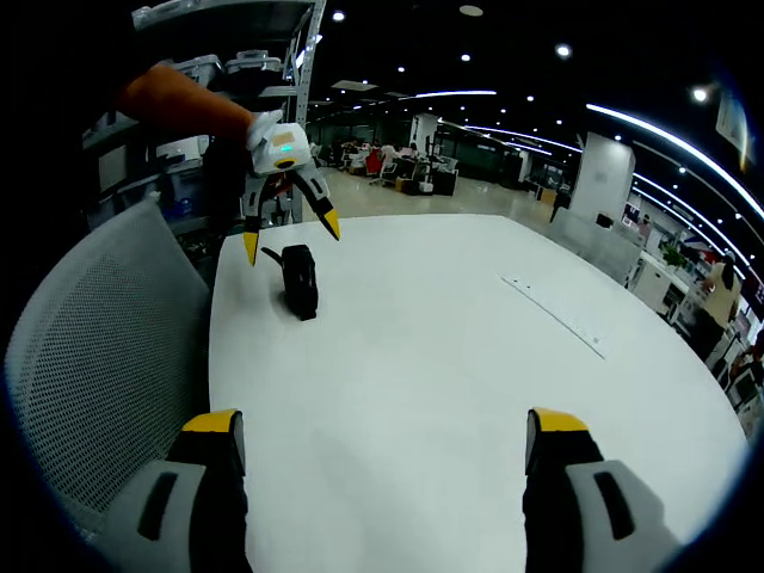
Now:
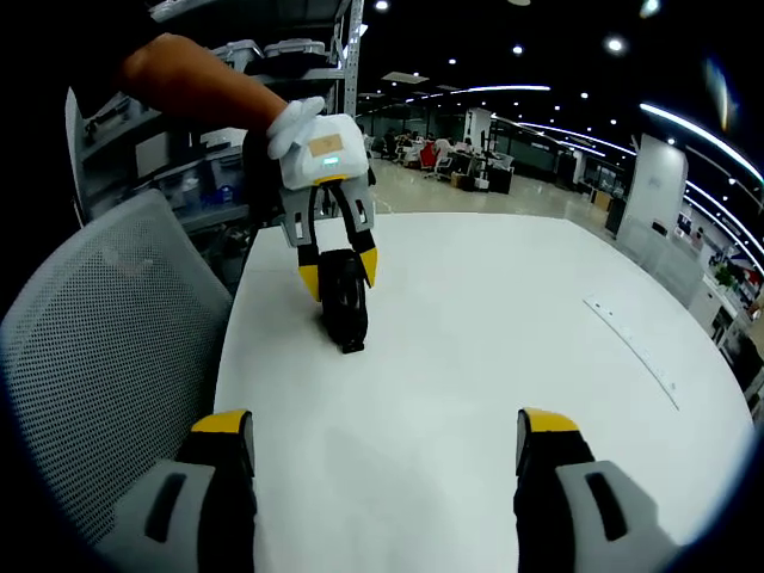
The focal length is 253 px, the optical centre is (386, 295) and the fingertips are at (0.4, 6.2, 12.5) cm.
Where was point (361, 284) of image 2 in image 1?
[312, 268]
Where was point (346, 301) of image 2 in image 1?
[302, 278]
